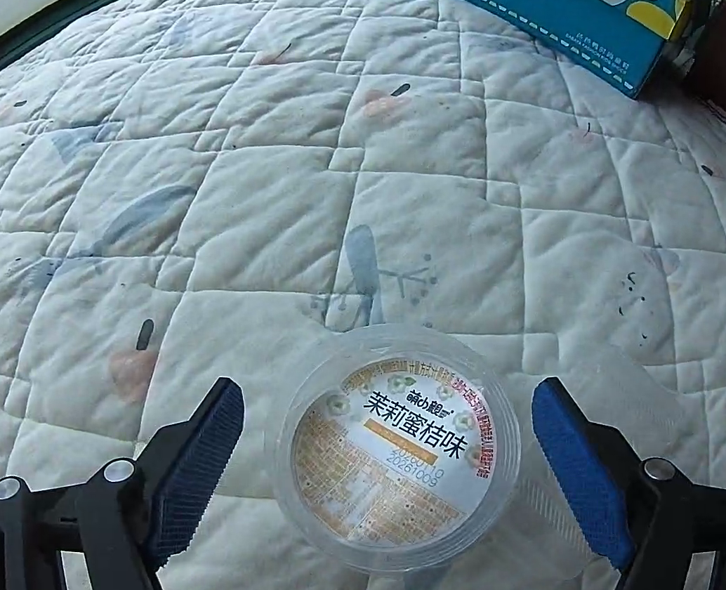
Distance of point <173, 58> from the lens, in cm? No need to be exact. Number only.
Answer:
24
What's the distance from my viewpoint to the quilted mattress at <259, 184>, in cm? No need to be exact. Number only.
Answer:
19
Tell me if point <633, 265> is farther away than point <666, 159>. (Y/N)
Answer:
N
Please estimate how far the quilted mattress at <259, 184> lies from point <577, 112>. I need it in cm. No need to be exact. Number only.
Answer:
19
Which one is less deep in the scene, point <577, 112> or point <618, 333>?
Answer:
point <618, 333>
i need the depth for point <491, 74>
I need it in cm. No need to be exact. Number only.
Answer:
23
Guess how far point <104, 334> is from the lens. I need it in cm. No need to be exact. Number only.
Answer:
16
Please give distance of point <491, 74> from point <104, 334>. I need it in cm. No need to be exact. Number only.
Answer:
25
